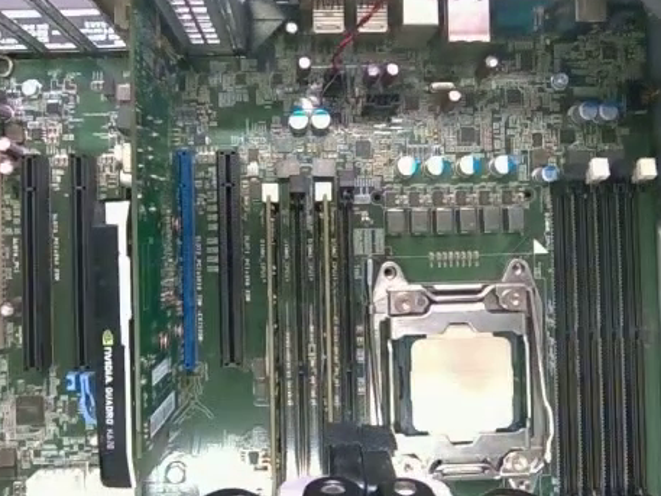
How much farther off is the CPU socket at x=453, y=373 than point x=155, y=182?
roughly 5.1 cm
Find the distance between point x=423, y=156 and the camera.
roughly 24.9 cm
Measure the straight-line distance from the CPU socket at x=453, y=373 to point x=423, y=156.
roughly 9.3 cm
Tell me if point x=329, y=5 is beyond 11 cm from the camera.
yes
What distance separates point x=226, y=94 from the camera?
roughly 24.5 cm
Where along the depth axis is point x=418, y=171, counting from the camera?
roughly 24.8 cm
